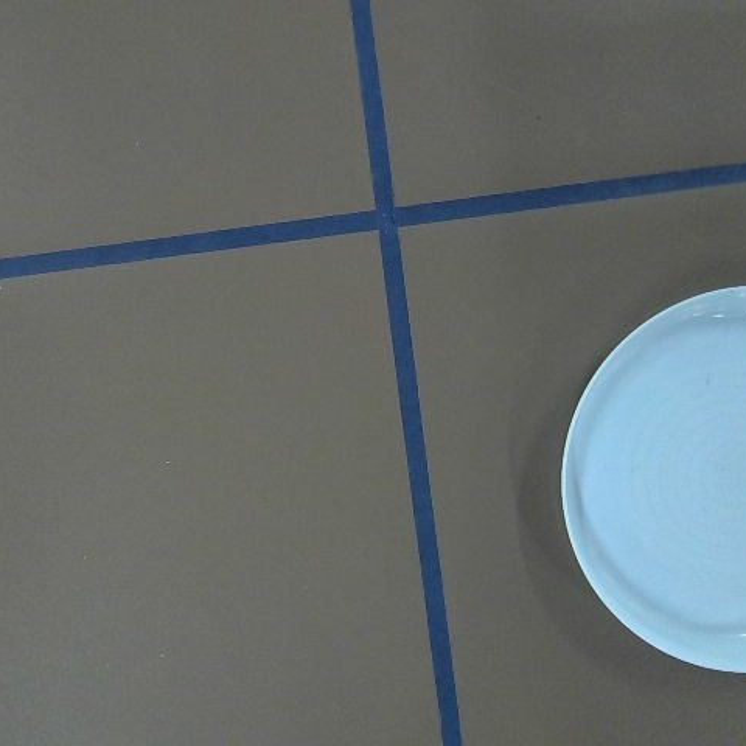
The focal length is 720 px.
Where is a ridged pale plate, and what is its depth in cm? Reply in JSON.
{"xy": [693, 484], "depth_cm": 35.5}
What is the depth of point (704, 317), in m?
0.349
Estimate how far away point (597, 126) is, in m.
0.353
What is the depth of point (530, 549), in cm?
36.4
